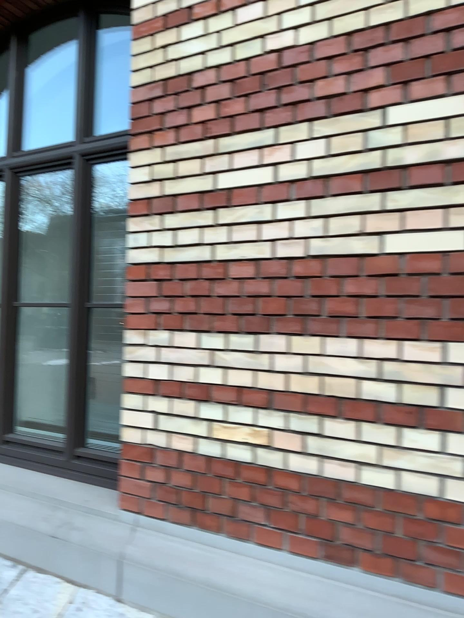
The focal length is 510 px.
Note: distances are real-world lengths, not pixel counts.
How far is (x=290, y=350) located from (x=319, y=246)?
0.38 meters

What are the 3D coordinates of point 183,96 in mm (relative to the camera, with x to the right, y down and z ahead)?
(-196, -851, 2115)

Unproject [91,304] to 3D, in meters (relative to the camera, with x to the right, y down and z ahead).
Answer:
(-0.75, 0.01, 2.74)

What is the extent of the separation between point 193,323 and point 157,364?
25 cm

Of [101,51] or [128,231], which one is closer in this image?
[128,231]

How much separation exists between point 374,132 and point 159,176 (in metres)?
0.91

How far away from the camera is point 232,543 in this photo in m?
1.92

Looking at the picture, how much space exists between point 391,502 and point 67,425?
66.8 inches

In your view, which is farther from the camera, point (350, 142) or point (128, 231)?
point (128, 231)

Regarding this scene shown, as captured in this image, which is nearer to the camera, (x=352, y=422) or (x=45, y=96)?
(x=352, y=422)

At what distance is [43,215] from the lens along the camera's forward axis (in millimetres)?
2764

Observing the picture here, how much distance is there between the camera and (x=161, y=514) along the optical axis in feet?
6.80

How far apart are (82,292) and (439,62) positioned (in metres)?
1.92

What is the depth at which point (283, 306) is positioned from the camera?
1864mm

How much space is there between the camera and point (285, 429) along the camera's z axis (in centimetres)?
184

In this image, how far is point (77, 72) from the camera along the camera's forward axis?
2.90 m

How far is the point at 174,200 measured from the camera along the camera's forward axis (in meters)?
2.12

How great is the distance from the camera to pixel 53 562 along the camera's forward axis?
2.26m

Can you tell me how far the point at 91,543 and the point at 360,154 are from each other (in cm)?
187

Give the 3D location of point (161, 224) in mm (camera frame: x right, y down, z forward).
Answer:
(-289, -326, 2143)

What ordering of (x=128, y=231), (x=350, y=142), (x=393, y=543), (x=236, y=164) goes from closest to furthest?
(x=393, y=543) → (x=350, y=142) → (x=236, y=164) → (x=128, y=231)

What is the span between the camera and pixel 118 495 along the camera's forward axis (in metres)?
2.21

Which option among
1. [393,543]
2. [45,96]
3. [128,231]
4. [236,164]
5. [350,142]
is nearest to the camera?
[393,543]
